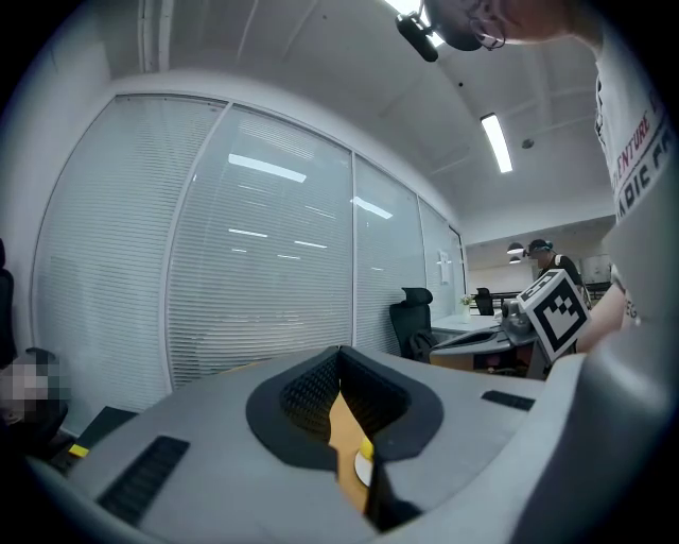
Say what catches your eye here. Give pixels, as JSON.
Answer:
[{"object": "yellow cob", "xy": [364, 452]}]

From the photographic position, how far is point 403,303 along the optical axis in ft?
3.917

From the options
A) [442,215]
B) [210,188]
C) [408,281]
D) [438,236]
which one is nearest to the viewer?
[210,188]

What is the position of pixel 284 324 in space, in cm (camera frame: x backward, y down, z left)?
(-81.6, 29.5, 28.9)

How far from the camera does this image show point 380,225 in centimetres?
134.4

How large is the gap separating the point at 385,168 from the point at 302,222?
3.993 feet

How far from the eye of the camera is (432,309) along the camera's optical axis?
1.743m

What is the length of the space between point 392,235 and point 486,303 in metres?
2.700

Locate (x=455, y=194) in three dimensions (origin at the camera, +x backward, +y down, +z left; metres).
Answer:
(-3.056, -1.755, -2.741)

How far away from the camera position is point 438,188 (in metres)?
2.498

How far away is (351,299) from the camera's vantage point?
3.543ft

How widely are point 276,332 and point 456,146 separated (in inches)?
142.83

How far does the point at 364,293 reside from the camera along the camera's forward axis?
1149mm

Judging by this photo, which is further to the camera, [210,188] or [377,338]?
[377,338]

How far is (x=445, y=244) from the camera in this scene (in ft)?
7.363

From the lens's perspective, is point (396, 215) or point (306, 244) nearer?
point (306, 244)

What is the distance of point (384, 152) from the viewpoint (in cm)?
159.2

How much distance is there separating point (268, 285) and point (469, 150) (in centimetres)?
361.6
